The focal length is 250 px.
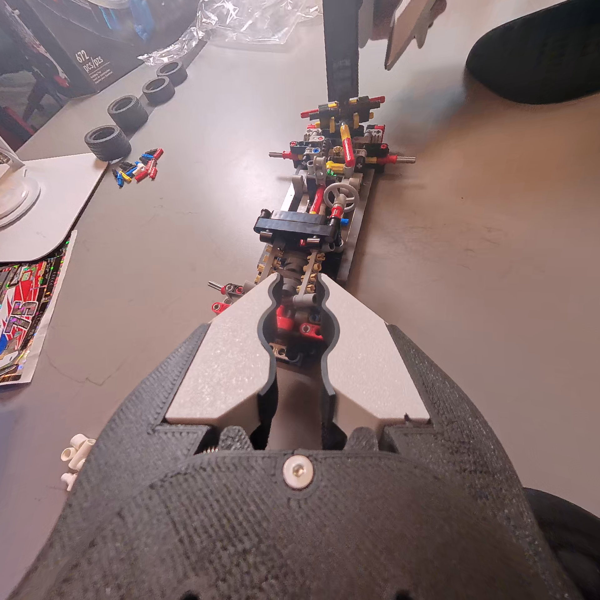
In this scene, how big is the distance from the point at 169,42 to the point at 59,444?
24.55 inches

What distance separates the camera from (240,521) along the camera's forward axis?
1.72 inches

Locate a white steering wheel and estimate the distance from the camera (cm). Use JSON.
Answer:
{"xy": [341, 194], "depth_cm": 16.4}

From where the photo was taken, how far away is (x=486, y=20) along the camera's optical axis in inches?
12.37

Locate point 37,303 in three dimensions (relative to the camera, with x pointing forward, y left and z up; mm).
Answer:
(237, 247, -3)

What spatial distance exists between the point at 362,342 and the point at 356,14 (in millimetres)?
219

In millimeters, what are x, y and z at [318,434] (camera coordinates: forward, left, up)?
(153, -11, -82)

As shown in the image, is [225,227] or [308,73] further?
[308,73]

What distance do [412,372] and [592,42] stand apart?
1.255ft

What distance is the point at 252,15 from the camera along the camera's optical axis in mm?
401

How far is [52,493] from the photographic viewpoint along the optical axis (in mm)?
163

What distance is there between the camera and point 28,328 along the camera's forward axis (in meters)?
0.224

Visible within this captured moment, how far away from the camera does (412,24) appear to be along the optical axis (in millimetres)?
178

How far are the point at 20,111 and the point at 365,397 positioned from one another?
331.3 centimetres

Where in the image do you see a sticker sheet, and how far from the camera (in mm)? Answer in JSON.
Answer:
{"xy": [22, 308], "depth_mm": 237}

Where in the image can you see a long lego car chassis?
(324, 201)

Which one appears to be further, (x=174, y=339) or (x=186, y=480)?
(x=174, y=339)

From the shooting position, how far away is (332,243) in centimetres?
16.5

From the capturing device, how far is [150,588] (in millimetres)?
37

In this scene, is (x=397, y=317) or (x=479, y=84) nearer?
(x=397, y=317)
